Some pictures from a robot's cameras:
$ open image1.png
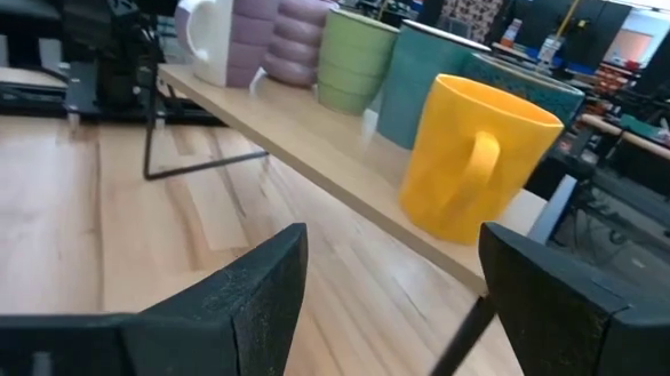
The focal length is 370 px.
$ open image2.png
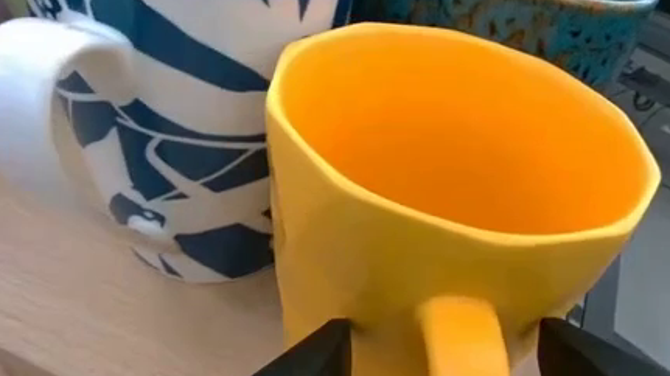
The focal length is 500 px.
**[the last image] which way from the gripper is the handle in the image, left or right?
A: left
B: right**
A

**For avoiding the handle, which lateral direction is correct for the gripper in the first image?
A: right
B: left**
B

